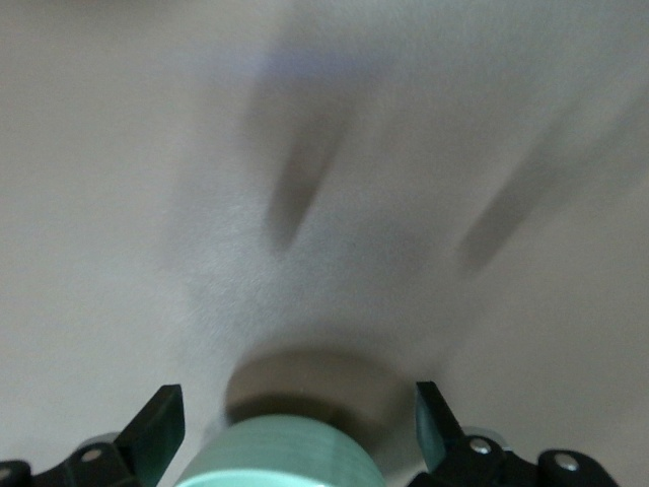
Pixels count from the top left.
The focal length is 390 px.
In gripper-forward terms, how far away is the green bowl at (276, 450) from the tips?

Something like 31 millimeters.

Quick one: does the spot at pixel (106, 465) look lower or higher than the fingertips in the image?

In the image, the spot at pixel (106, 465) appears lower than the fingertips.

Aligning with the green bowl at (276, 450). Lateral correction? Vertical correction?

Move the gripper 15 millimeters left and 50 millimeters down.

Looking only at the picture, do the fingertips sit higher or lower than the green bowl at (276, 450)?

In the picture, the fingertips appear higher than the green bowl at (276, 450).

